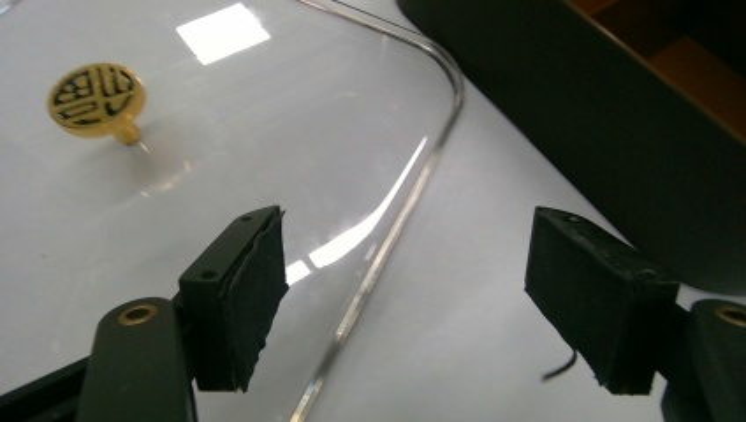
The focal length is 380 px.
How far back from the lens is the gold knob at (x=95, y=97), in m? roughly 0.142 m
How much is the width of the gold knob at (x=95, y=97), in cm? roughly 3.4 cm
